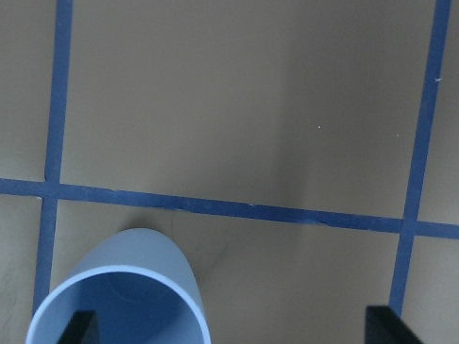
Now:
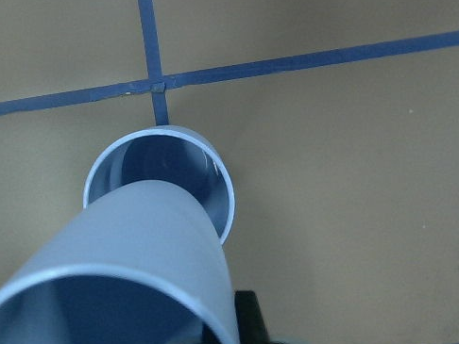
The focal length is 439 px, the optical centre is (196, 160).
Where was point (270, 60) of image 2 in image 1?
out of view
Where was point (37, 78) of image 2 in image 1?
out of view
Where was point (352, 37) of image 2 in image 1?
out of view
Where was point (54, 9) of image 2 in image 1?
out of view
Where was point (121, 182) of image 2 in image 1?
out of view
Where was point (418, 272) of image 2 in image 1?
out of view
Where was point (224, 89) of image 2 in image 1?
out of view
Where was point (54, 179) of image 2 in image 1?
out of view
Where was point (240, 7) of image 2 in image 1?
out of view
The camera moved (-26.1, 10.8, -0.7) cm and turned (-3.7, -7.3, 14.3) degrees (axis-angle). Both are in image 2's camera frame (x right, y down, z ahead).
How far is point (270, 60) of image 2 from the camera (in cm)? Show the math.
Same point in image 1: out of view, so can't triangulate
Estimated depth ≈ 31.0 cm
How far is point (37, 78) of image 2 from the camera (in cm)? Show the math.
Same point in image 1: out of view, so can't triangulate
Estimated depth ≈ 32.2 cm
